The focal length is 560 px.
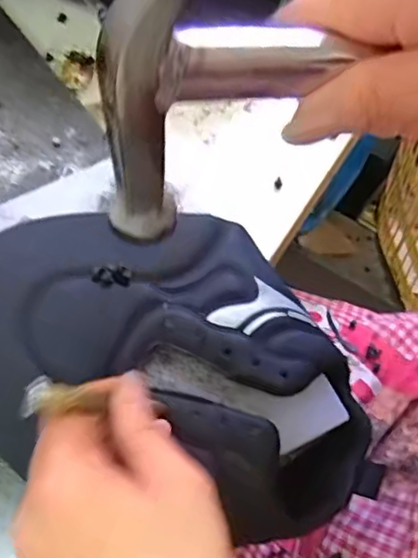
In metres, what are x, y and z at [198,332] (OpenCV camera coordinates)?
(-0.006, 0.030, 0.291)

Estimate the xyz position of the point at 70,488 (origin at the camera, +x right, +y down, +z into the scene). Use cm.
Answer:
(-5.2, 7.8, 19.3)

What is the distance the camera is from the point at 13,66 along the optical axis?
0.40m

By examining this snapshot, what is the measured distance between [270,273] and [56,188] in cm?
13.0

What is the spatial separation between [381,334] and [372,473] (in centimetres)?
15.6

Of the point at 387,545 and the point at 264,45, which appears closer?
the point at 264,45

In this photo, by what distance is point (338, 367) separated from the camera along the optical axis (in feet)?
1.01

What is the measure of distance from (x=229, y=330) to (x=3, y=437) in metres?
0.13

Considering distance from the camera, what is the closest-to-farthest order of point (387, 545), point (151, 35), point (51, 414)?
point (151, 35)
point (51, 414)
point (387, 545)

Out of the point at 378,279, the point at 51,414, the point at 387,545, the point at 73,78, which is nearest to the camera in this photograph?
the point at 51,414

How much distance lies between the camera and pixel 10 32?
41.9cm

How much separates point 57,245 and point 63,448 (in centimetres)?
13.2

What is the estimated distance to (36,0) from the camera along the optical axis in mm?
454

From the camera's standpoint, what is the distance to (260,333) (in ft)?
0.97

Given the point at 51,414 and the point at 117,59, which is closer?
the point at 117,59

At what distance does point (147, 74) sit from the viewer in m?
0.20

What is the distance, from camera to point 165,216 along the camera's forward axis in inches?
9.82

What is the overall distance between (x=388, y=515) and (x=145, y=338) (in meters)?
0.18

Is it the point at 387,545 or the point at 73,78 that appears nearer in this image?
the point at 387,545

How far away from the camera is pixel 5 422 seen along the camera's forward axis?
0.26m

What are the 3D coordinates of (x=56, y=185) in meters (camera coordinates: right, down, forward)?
(-0.088, -0.048, 0.335)

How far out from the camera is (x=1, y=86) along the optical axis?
0.40 m

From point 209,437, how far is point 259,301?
7.9 cm
